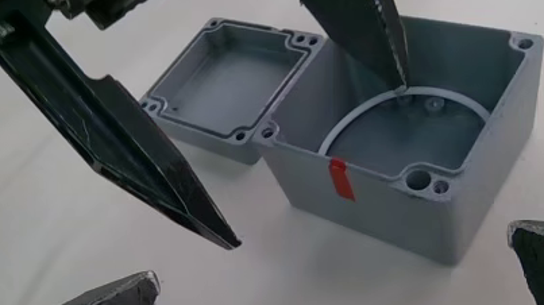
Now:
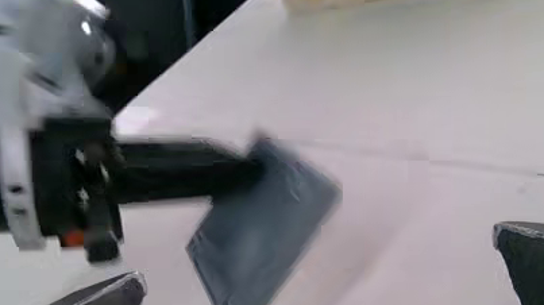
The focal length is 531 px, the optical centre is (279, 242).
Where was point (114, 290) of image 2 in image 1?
on the gripper
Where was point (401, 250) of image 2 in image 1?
out of view
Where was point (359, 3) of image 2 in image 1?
out of view
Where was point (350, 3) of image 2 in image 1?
out of view
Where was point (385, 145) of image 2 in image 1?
out of view
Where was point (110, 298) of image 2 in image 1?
on the gripper
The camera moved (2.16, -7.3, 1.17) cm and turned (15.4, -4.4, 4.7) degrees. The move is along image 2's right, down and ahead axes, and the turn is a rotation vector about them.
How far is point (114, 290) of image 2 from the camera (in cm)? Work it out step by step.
Match in image 1: it moves with the camera, so can't triangulate
Estimated depth ≈ 9.2 cm
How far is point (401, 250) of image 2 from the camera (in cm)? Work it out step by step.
Match in image 1: out of view, so can't triangulate
Estimated depth ≈ 28.2 cm
